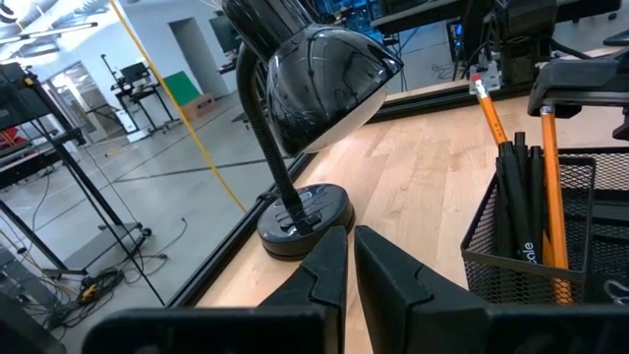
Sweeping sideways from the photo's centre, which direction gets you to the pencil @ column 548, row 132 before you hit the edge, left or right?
right
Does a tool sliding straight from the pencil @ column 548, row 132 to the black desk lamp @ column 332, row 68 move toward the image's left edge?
yes
